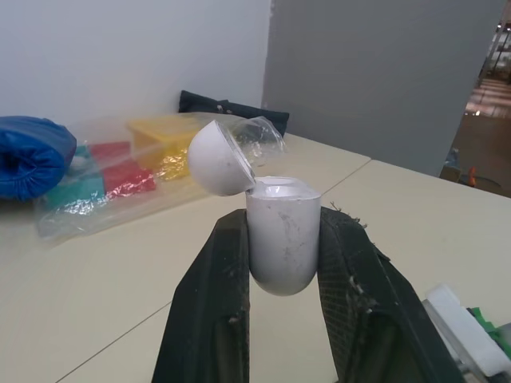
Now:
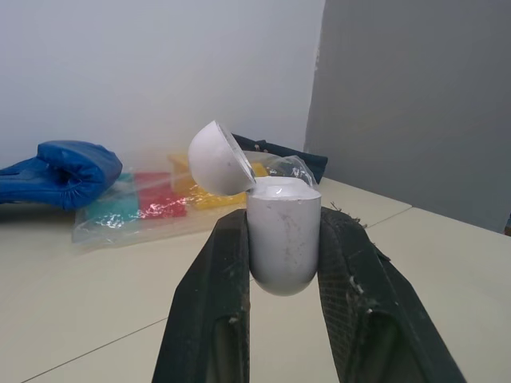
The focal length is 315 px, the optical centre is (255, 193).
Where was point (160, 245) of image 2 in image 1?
[135, 226]
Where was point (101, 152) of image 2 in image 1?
[50, 129]
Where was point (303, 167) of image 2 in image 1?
[270, 129]
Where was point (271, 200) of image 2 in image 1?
moved
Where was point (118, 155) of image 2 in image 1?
[68, 127]
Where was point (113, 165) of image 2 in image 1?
[68, 142]
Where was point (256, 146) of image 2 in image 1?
[219, 107]
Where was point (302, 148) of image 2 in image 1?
[260, 101]
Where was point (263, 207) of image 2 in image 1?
moved
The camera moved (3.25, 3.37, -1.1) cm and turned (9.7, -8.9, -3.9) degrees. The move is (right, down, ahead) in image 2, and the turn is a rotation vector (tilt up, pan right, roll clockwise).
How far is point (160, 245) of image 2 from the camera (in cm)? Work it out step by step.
In image 1: (135, 226)
Lens distortion: small
With the camera's turn undone = (135, 226) rotated by (-9.7, 8.9, 3.9) degrees = (182, 272)
Parallax in y = 272 - 245 = 27 px
Pixels from centre = 272 - 193 = 79 px
Depth = (focal length * move down - pixels from centre * move ahead) / parallax = (315 * 3.37 - 79 * (-1.1)) / 27 = (1061.55 - (-86.9)) / 27 = 1148.45 / 27 = 42.5 cm
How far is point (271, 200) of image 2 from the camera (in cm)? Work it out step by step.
In image 1: it moved, so can't triangulate
Depth by eye ~ 7.8 cm
